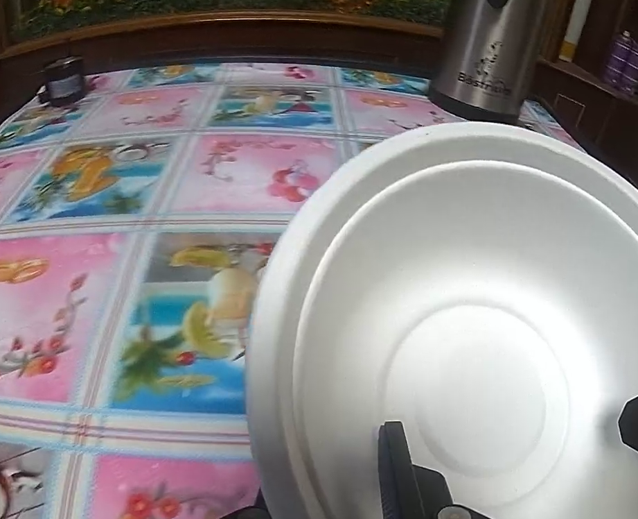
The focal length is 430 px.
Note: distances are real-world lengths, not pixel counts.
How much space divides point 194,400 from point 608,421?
0.177 meters

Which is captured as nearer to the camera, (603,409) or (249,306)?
(603,409)

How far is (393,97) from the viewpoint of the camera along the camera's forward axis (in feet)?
1.591

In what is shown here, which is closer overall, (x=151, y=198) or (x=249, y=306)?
(x=249, y=306)

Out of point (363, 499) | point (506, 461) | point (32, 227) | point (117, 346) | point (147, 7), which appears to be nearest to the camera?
point (363, 499)

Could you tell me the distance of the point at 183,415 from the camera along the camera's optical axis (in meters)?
0.165

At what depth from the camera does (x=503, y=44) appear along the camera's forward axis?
404mm

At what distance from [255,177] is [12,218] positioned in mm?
193

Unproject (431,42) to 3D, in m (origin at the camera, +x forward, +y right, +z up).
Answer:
(1.089, 0.306, 0.635)

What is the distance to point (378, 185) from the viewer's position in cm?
12.8

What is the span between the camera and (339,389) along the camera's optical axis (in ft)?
0.406

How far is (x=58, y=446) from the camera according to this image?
146 mm

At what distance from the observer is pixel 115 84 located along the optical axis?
19.02 inches

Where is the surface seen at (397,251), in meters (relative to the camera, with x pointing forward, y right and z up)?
(0.142, 0.026, 0.003)

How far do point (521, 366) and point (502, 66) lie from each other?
39.4cm

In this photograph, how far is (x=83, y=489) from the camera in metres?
0.134

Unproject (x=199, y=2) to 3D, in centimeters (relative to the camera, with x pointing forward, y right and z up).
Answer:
(102.5, -34.7, 74.0)

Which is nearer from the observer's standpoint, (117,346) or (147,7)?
(117,346)

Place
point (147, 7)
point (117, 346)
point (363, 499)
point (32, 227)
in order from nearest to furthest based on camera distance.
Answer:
point (363, 499)
point (117, 346)
point (32, 227)
point (147, 7)

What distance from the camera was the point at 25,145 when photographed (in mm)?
359

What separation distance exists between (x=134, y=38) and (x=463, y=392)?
1238mm

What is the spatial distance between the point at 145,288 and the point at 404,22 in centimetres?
116.2

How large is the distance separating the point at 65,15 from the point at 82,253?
1190 mm
